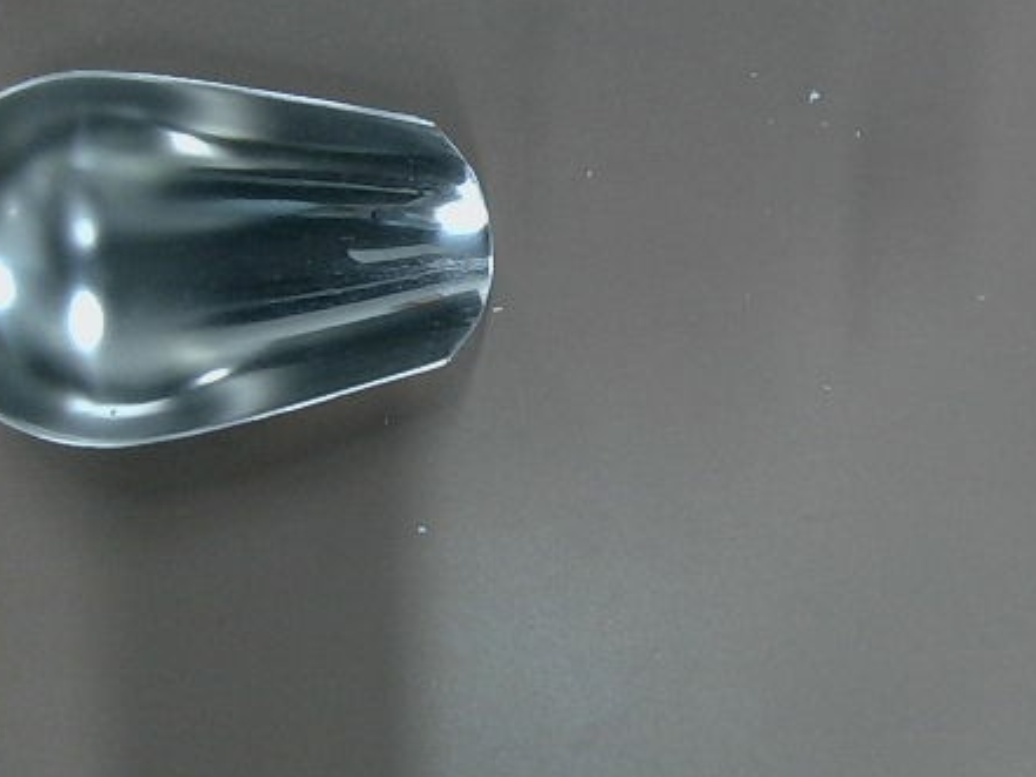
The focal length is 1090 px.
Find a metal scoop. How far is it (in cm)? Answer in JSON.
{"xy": [146, 257], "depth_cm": 29.7}
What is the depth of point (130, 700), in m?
0.34
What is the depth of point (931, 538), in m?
0.34
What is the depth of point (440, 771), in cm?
34.3
